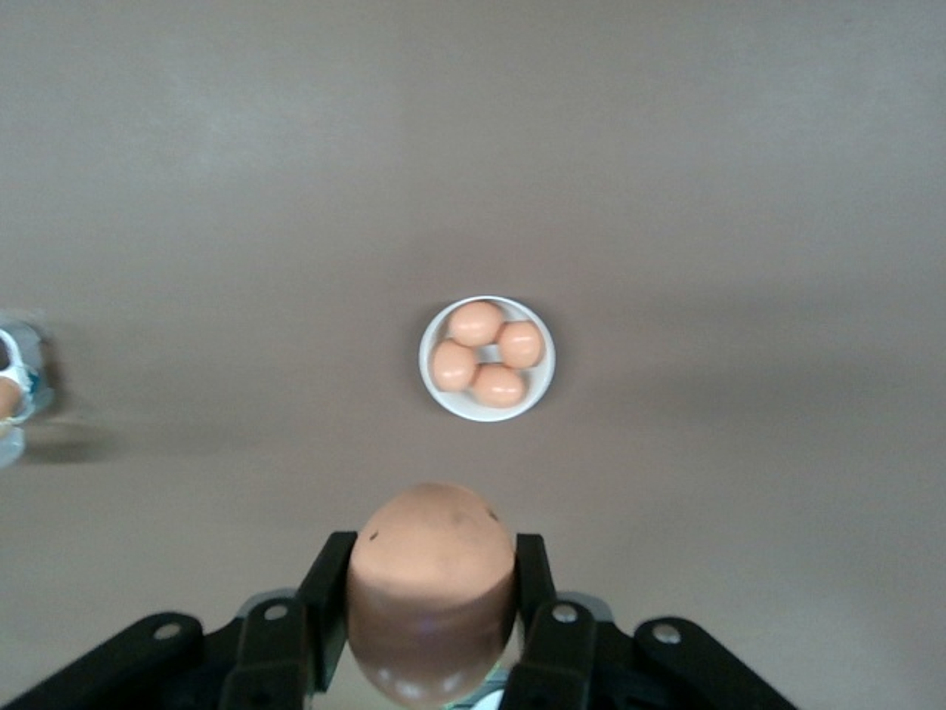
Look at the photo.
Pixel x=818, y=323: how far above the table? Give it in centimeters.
0.0 centimeters.
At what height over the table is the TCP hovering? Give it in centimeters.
40.4 centimeters.
